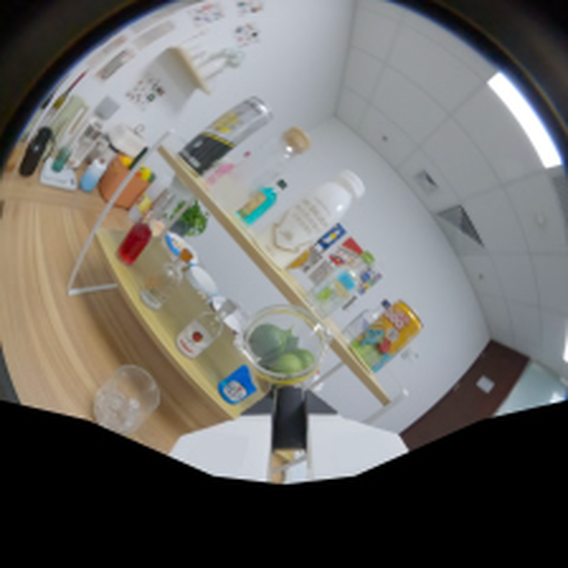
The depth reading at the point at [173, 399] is thirty-six centimetres.
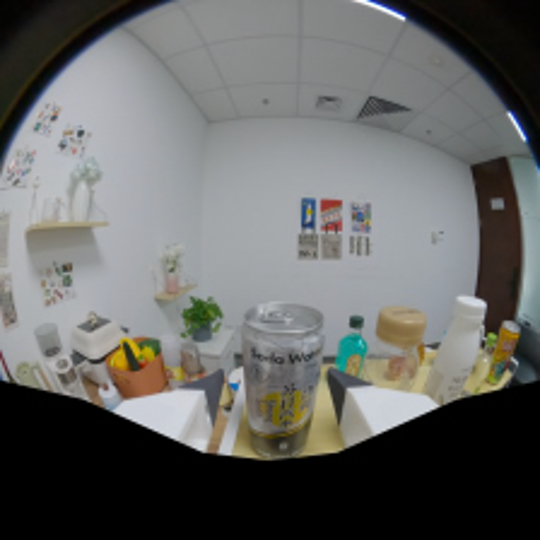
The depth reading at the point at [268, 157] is one hundred eighty-one centimetres.
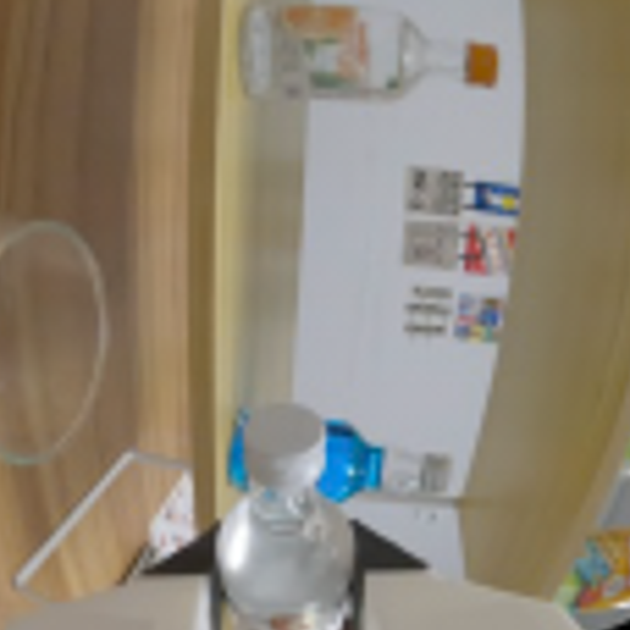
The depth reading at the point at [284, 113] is twenty-five centimetres.
